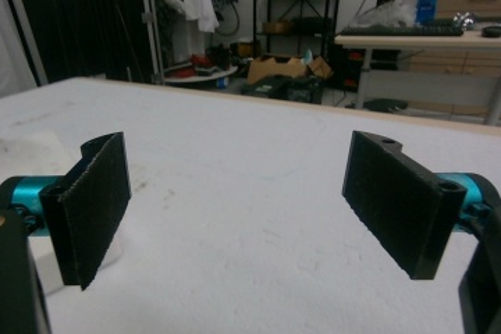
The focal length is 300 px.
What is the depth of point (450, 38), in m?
1.103
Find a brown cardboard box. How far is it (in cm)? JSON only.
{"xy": [270, 64], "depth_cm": 248.1}
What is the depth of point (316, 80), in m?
1.834
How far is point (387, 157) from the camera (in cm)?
8.8
